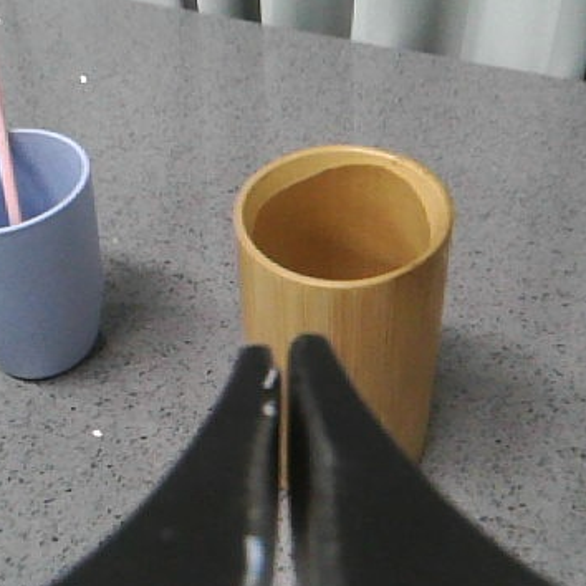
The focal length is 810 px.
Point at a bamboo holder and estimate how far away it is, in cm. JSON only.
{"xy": [343, 227], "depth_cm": 34.3}
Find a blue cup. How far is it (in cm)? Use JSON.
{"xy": [24, 282], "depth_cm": 34.7}
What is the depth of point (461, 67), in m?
0.641
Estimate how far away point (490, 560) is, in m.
0.064
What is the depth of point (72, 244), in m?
0.353
